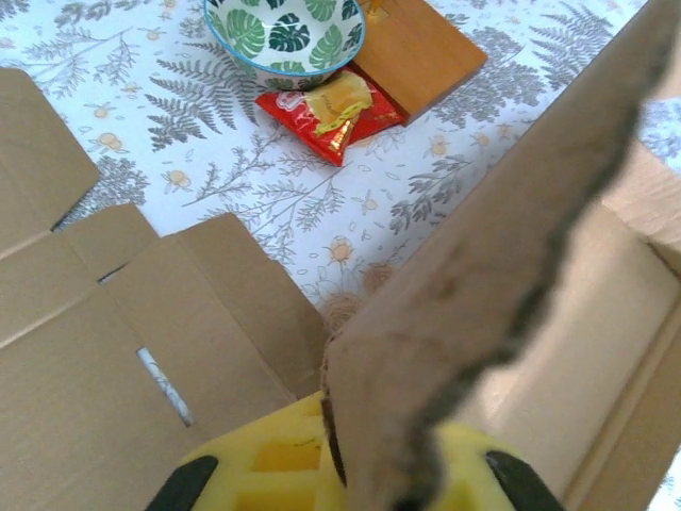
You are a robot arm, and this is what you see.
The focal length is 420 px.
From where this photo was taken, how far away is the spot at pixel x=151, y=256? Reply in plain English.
Estimated at 269 millimetres.
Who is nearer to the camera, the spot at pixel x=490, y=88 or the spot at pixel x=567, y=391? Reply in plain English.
That would be the spot at pixel x=567, y=391.
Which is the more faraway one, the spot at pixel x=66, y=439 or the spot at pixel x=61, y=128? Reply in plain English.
The spot at pixel x=61, y=128 is further.
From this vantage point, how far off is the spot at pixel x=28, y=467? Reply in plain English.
That's 230 millimetres.
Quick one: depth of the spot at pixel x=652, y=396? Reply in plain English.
Looks like 292 millimetres.
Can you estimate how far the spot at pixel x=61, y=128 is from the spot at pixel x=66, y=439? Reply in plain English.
My estimate is 217 millimetres.
